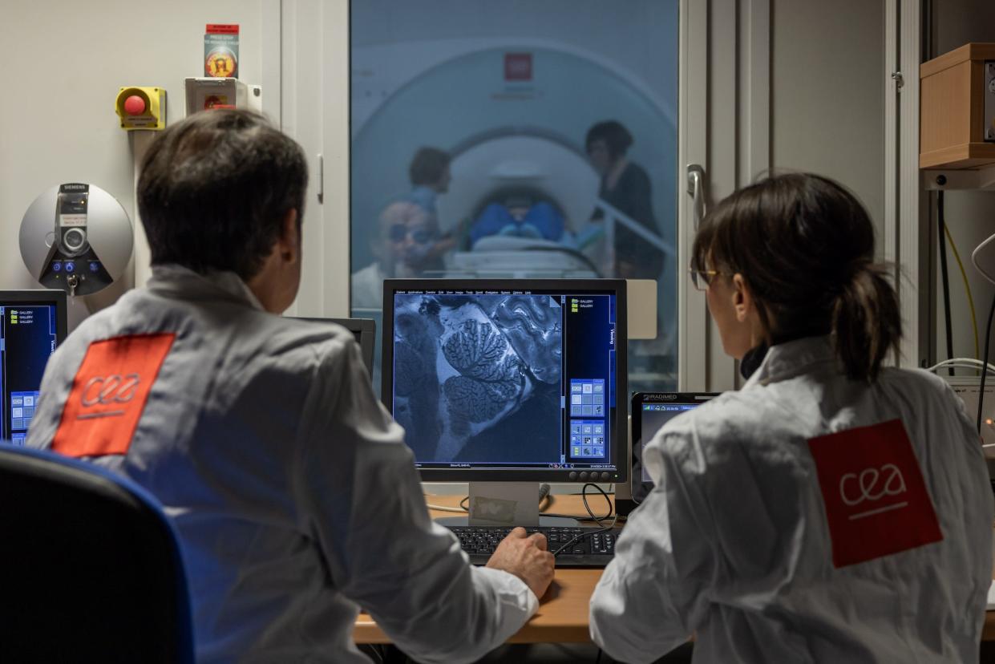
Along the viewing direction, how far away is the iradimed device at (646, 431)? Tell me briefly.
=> 2.60 meters from the camera.
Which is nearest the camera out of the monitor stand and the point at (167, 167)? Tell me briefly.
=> Looks like the point at (167, 167).
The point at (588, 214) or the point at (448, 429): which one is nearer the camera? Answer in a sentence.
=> The point at (448, 429) is closer to the camera.
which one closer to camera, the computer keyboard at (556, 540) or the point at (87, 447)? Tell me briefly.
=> The point at (87, 447).
